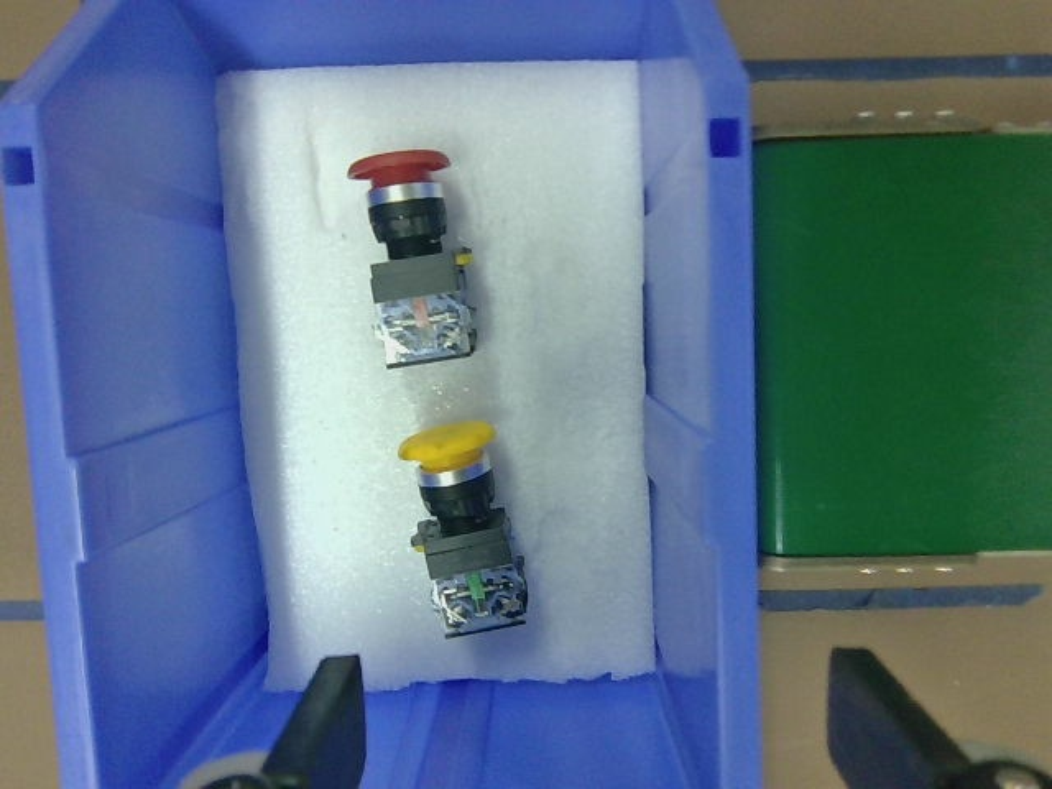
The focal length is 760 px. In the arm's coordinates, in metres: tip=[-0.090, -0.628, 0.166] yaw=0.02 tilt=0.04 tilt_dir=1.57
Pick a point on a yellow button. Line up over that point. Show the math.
Yellow button: at (447, 447)
Going straight down, the gripper lands at: (563, 508)
Gap right in the picture ≈ -0.044 m
Gap up in the picture ≈ 0.029 m
Picture right, in the arm's axes = (cos(yaw), sin(yaw)) = (cos(0.02), sin(0.02)) = (1.000, 0.020)
Picture up, in the arm's axes = (-sin(yaw), cos(yaw)) = (-0.020, 1.000)
Move = gap right × picture right + gap up × picture up = -0.044 × (1.000, 0.020) + 0.029 × (-0.020, 1.000) = (-0.045, 0.028) m
Goal = tip + move = (-0.090, -0.628) + (-0.045, 0.028) = (-0.135, -0.600) m
Length of the move = √((-0.045)² + 0.028²) = 0.053 m
Lined up to begin with (within 0.02 m)? 0.053 ≥ 0.02, so no
